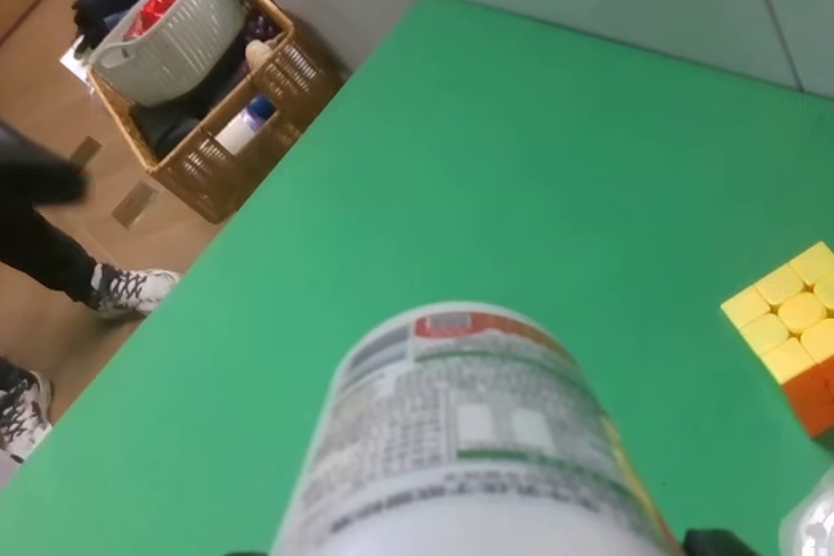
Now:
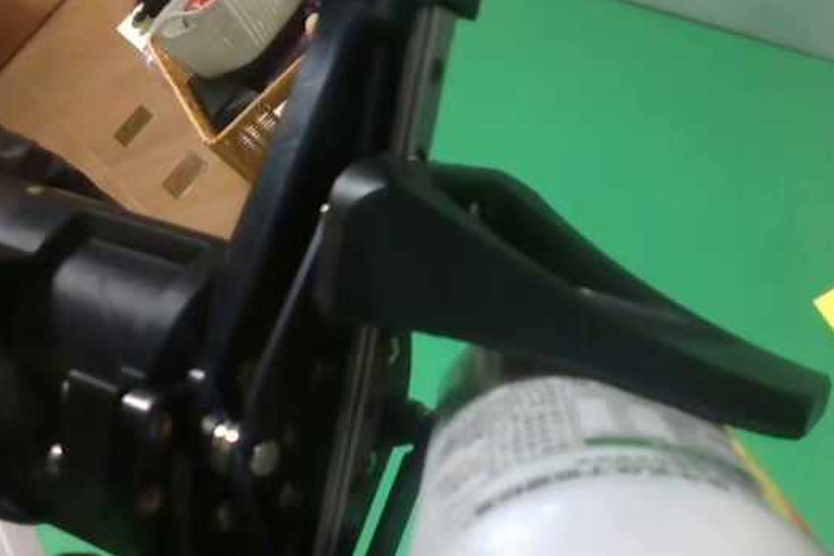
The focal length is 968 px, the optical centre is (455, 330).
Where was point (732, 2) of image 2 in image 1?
[645, 21]
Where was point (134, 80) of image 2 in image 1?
[79, 111]
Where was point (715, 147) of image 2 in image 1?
[633, 161]
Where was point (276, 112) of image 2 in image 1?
[218, 138]
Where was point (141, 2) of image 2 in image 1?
[81, 34]
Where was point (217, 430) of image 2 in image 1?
moved
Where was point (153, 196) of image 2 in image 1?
[104, 226]
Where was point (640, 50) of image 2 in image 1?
[561, 69]
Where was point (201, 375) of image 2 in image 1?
moved
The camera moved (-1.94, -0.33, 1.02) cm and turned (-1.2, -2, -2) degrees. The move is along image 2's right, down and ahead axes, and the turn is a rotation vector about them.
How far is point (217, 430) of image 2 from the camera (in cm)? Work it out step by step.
Same point in image 1: it moved, so can't triangulate
Estimated depth ≈ 15.7 cm
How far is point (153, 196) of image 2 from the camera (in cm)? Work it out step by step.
Same point in image 1: (104, 226)
Lens distortion: small
Corrected for the turn = (104, 226) rotated by (1.2, 2, 2) degrees = (145, 195)
Shift in x = 145 − 153 = -8 px, too small to triangulate
Estimated depth ≈ 211.8 cm
